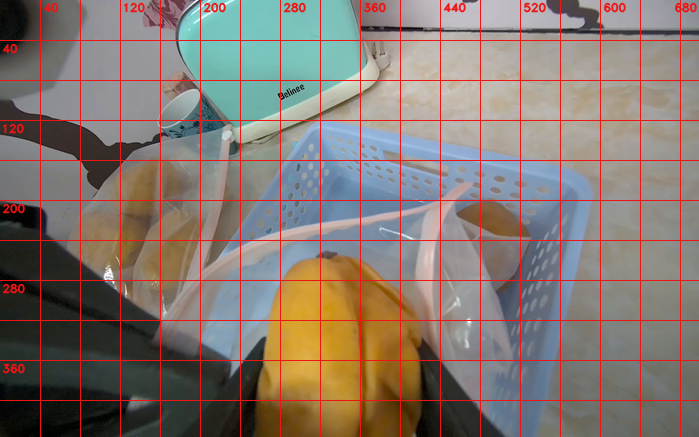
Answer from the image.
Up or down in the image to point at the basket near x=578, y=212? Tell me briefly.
Nudge it up.
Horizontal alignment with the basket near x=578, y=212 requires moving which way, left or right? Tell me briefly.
Right, no doubt.
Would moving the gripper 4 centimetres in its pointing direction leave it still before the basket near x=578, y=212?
yes
